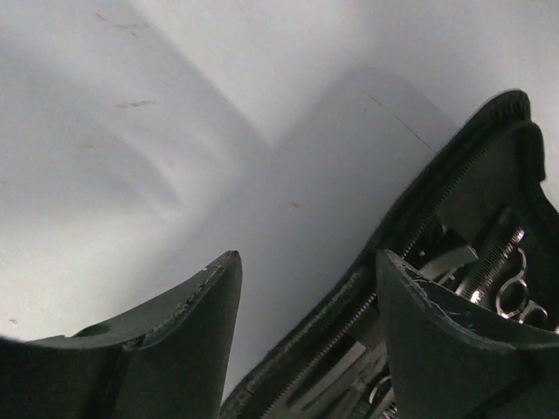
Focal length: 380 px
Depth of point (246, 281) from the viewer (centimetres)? 18.8
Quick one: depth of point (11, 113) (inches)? 5.7
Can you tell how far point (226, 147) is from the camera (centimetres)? 17.0
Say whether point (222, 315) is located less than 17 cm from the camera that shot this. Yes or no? Yes
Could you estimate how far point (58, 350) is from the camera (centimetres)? 4.7
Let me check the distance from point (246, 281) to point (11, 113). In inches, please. 4.6
